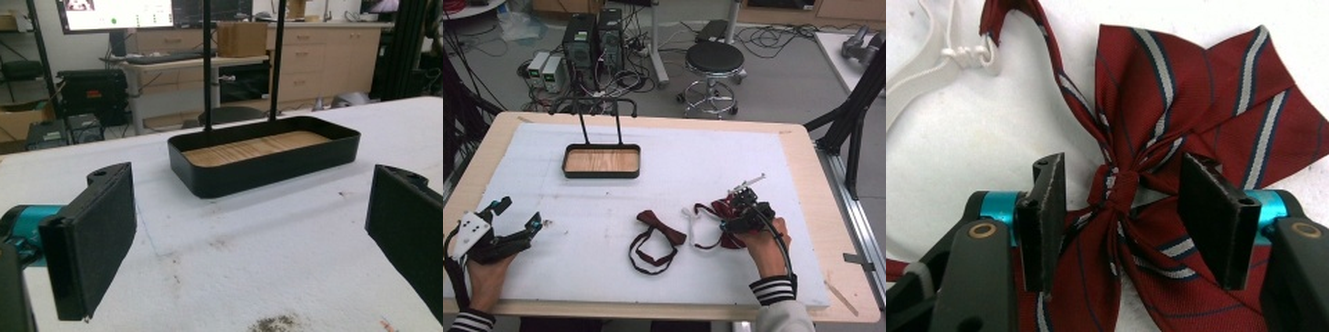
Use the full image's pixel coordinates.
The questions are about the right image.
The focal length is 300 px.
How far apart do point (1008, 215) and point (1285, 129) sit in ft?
0.37

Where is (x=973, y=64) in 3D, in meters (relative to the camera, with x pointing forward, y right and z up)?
(0.124, -0.056, 0.043)

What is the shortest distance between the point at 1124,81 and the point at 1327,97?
0.299 ft

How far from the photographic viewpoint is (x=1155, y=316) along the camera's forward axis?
109mm

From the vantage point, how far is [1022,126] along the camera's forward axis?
0.400 feet

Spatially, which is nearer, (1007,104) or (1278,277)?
(1278,277)

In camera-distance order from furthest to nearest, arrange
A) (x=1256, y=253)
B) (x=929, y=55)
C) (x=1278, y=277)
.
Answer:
1. (x=929, y=55)
2. (x=1256, y=253)
3. (x=1278, y=277)

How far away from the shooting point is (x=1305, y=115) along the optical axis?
12.5cm

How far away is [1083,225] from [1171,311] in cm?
4.8

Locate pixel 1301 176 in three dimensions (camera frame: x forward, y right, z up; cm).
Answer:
(12.9, 8.1, -0.4)

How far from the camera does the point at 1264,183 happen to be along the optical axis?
12.3 centimetres

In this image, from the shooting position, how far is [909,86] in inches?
4.72

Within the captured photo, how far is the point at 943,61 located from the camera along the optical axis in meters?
0.12

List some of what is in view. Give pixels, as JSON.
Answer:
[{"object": "striped bow tie", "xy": [1185, 89]}]

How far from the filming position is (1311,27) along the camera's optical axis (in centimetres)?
14.0

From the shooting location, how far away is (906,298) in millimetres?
55

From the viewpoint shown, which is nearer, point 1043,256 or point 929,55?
point 1043,256

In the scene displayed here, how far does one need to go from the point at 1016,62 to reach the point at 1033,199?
8.0 centimetres
